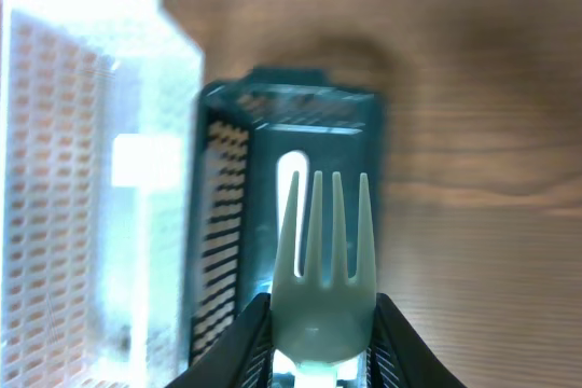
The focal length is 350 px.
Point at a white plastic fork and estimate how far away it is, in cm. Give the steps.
Pixel: (320, 312)
Opposite edges: (274, 277), (375, 281)
Size in pixels = √((375 - 274)² + (281 - 277)²) = 101 px
Real size ≈ 2.5 cm
Distance = focal length · real size / size in pixels = 350 · 2.5 / 101 = 8.7 cm
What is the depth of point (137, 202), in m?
0.336
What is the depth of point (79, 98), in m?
0.299
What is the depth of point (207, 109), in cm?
24.2
